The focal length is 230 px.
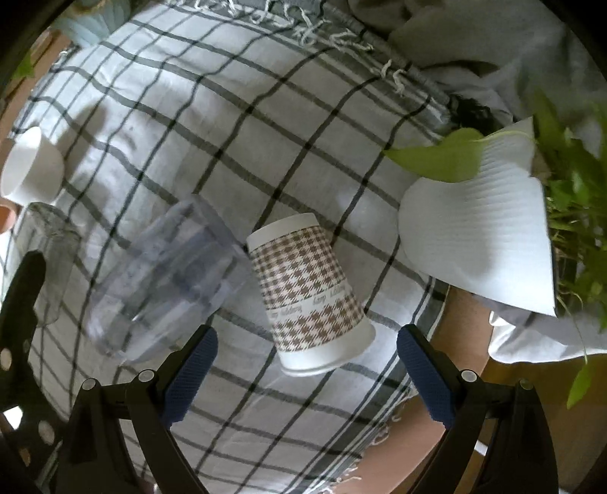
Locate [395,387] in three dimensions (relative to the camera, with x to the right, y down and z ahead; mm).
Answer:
(99, 140, 221)

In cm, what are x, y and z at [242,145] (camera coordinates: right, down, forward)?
(-5.4, -9.7, 17.5)

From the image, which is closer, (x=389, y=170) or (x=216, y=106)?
(x=216, y=106)

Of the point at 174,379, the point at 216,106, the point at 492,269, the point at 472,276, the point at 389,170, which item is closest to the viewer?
the point at 174,379

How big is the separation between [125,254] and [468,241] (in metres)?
0.260

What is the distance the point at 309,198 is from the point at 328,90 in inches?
4.84

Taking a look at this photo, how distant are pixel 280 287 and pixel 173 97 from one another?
0.202m

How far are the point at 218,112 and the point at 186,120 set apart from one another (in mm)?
29

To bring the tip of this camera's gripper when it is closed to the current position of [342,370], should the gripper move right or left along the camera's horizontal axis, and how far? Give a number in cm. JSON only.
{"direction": "right", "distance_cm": 3.3}

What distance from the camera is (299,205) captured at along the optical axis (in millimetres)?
190

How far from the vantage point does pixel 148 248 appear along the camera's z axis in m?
0.155

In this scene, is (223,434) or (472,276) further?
(223,434)

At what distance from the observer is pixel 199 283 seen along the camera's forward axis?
0.170m

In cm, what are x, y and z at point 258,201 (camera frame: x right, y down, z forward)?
(-3.9, -4.8, 18.2)

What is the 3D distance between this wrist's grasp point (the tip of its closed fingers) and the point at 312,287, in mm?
22

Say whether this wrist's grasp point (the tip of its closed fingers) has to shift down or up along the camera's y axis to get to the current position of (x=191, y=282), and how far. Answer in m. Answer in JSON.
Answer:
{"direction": "up", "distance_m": 0.019}

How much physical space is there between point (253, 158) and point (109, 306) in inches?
7.22

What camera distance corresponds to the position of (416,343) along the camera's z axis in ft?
0.288

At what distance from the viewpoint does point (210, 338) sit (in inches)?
4.00

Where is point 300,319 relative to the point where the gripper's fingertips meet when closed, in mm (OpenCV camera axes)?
(-5, -3, 3)

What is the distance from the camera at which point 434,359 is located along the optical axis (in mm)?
75

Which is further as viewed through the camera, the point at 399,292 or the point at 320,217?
the point at 399,292

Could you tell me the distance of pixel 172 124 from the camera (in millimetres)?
157

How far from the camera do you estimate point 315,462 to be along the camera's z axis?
0.675ft

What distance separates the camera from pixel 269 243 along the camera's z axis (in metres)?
0.138

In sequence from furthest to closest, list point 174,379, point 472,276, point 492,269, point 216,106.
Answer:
point 216,106, point 472,276, point 492,269, point 174,379

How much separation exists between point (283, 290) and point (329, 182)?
0.110 metres
